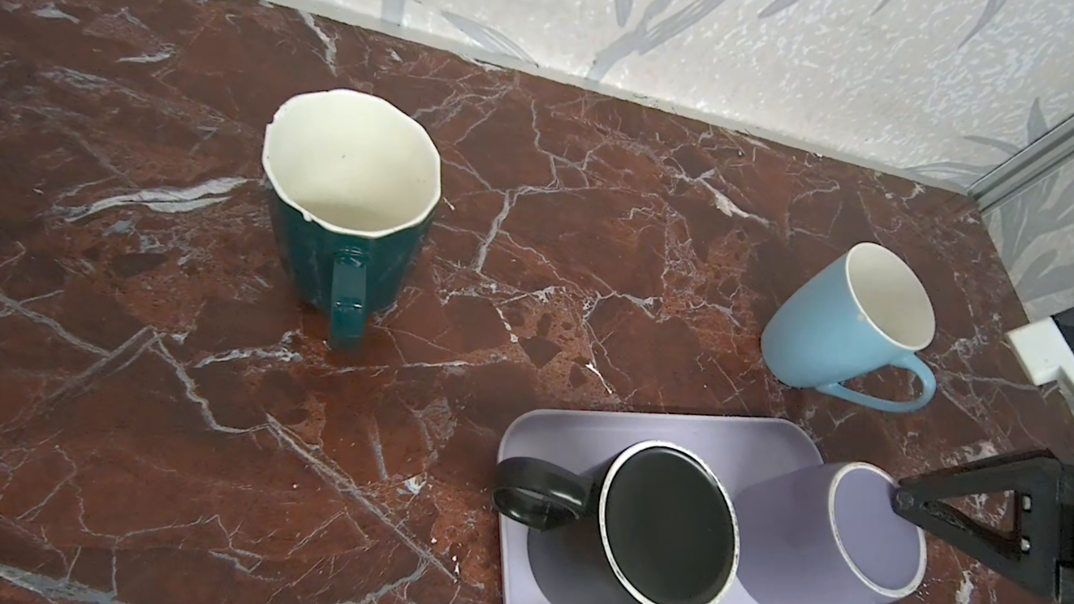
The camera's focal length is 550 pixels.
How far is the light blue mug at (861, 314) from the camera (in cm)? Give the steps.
Real size ≈ 11.8 cm
Edges: (839, 397), (881, 246)
Size in pixels = sqrt((881 - 839)^2 + (397 - 246)^2) = 157 px
Depth = focal length * real size / size in pixels = 550 * 11.8 / 157 = 41.3 cm
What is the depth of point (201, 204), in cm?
35.1
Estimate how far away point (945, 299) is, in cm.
61.7
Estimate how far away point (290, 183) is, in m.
0.293
